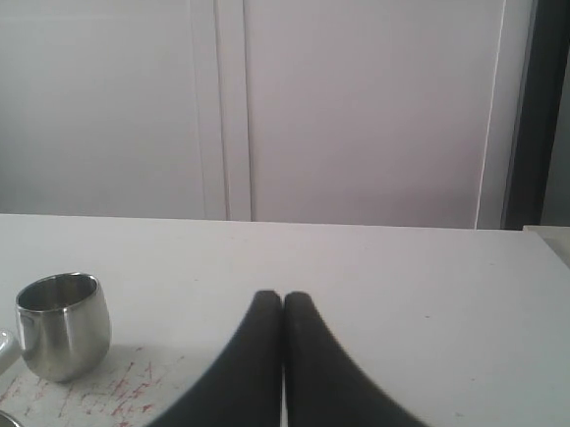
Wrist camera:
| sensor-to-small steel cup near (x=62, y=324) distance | 40.5 cm |
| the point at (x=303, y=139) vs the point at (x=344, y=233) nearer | the point at (x=344, y=233) |
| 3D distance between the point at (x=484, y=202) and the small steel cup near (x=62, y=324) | 101.0 cm |
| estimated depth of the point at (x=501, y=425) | 40.7 cm |
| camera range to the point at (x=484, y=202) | 116.4 cm |
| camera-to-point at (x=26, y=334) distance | 40.7 cm |
